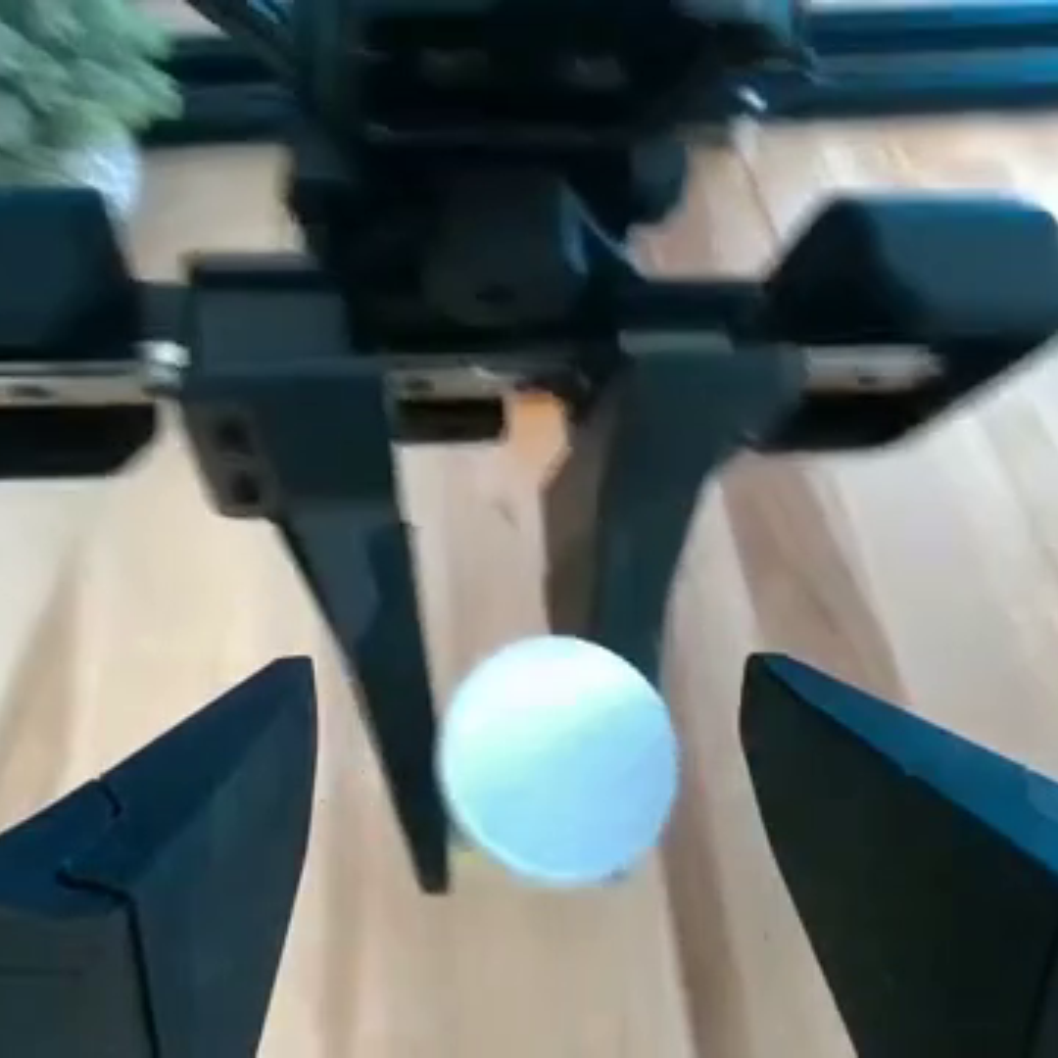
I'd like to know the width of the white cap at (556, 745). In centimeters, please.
roughly 2.5 cm
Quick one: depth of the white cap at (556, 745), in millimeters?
Somewhere near 98 mm.
